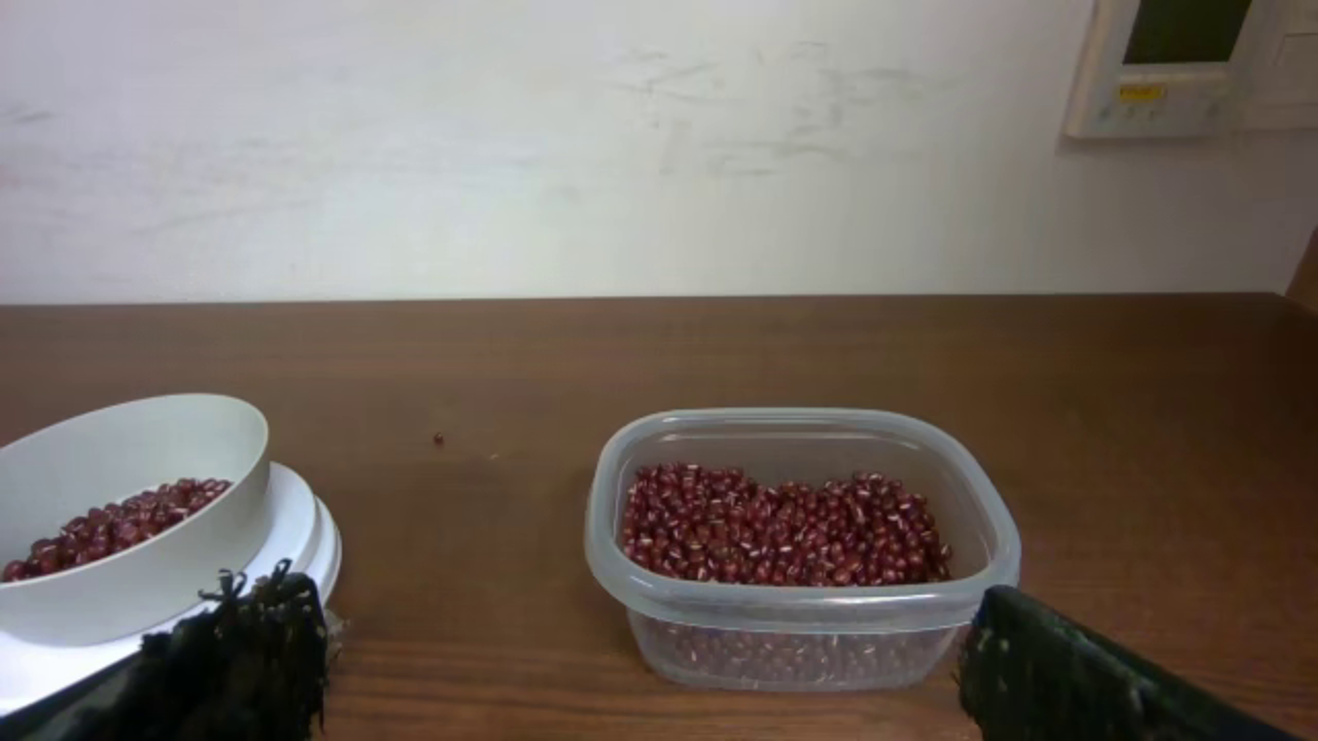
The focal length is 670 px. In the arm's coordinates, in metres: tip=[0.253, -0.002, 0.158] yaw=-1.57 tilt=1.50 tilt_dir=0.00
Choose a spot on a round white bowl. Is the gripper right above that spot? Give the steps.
Round white bowl: pixel (145, 443)
Going straight down, the gripper lands: below the picture
Offset right in the picture ~ -0.249 m
Offset up in the picture ~ 0.193 m
Picture right, in the arm's axes = (cos(yaw), sin(yaw)) = (cos(-1.57), sin(-1.57)) = (0.001, -1.000)
Picture up, in the arm's axes = (-sin(yaw), cos(yaw)) = (1.000, 0.001)
Move = offset right * picture right + offset up * picture up = -0.249 * (0.001, -1.000) + 0.193 * (1.000, 0.001) = (0.193, 0.249) m
New position = tip + move = (0.253, -0.002) + (0.193, 0.249) = (0.446, 0.247) m
Distance to move = sqrt(0.193**2 + 0.249**2) = 0.315 m
Lined up (within 0.02 m)? 0.315 >= 0.02, so no
